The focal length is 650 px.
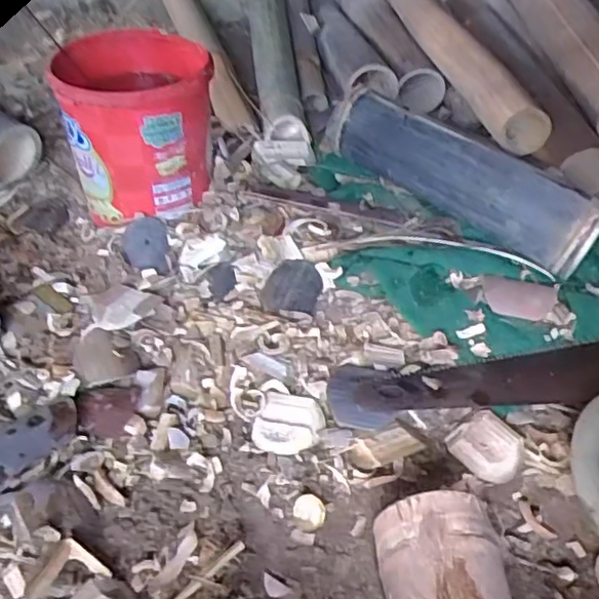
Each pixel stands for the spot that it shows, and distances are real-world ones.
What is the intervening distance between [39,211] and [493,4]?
2.428ft

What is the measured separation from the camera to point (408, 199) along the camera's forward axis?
655mm

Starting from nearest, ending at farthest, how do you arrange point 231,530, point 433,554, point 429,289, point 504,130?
point 433,554, point 231,530, point 429,289, point 504,130

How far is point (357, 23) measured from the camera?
878mm

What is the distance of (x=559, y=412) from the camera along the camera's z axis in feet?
1.617

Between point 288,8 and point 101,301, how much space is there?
0.546m

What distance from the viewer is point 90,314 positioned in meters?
0.542

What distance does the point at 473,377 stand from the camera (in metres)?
0.491

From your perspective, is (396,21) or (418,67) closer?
(418,67)

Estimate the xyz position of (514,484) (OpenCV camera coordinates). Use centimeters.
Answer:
(14.9, 12.9, 45.4)

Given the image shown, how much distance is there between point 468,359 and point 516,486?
0.103m

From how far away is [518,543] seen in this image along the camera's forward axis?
423 millimetres

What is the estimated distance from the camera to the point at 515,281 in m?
0.576

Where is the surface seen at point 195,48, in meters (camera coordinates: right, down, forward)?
(-0.097, -0.233, 0.605)

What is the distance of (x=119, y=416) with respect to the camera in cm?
46.8

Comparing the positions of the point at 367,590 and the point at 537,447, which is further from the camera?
the point at 537,447

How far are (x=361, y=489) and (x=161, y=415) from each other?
0.504 ft

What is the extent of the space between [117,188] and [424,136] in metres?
0.291

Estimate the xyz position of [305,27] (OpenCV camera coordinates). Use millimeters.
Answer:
(7, -365, 874)

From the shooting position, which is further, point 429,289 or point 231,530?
point 429,289

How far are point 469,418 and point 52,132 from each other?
1.823 ft

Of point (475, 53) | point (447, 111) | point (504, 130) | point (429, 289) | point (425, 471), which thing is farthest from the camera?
point (447, 111)

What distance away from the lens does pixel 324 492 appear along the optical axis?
44.4 centimetres
